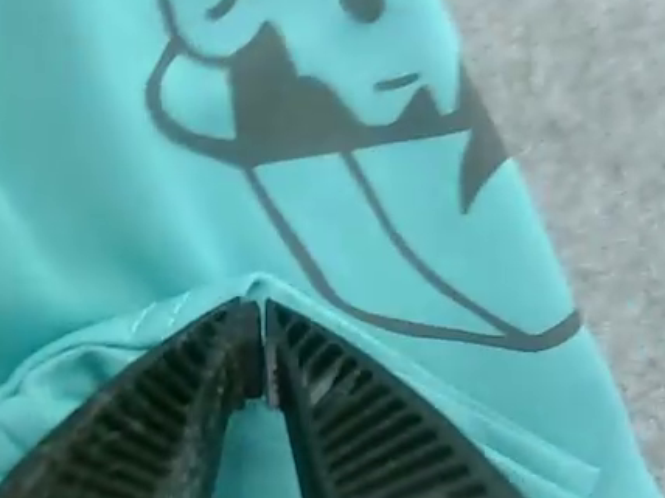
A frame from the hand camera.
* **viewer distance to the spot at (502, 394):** 0.156 m
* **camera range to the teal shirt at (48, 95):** 0.125 m
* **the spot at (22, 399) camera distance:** 0.121 m
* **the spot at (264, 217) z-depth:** 0.141 m
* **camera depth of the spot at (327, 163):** 0.145 m
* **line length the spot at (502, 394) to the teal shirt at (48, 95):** 0.111 m
